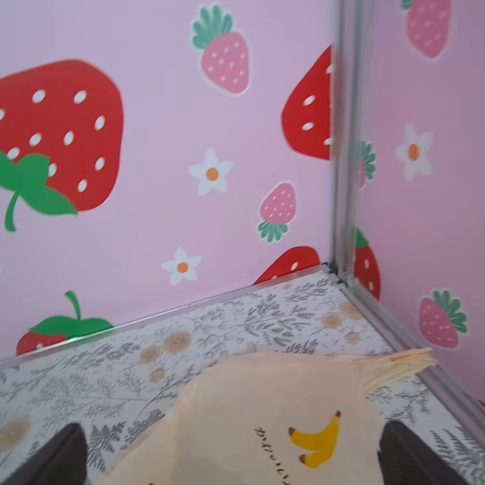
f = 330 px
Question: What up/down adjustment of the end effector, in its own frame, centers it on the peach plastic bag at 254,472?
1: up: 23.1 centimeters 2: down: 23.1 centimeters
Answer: 2

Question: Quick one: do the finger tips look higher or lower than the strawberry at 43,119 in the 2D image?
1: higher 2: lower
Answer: 2

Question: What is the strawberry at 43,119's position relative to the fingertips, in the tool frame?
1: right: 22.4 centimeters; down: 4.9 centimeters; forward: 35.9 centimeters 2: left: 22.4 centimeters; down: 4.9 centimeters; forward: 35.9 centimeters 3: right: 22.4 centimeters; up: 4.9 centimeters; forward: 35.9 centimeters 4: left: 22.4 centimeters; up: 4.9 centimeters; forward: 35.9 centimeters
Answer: 4

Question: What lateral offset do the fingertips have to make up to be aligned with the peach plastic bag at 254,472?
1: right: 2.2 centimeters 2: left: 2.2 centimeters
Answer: 1

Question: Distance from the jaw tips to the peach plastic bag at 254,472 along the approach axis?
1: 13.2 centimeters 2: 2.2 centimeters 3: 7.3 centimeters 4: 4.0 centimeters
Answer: 1

